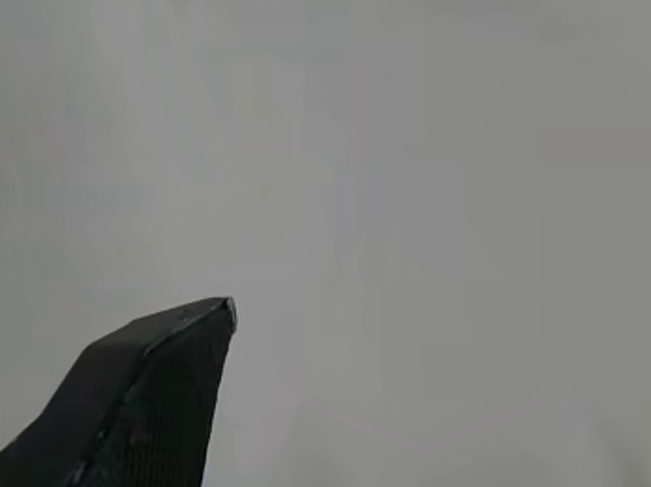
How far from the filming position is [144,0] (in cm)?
27.0

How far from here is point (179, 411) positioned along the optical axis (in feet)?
0.272

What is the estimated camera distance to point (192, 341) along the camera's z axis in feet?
0.288

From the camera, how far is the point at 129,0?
270mm
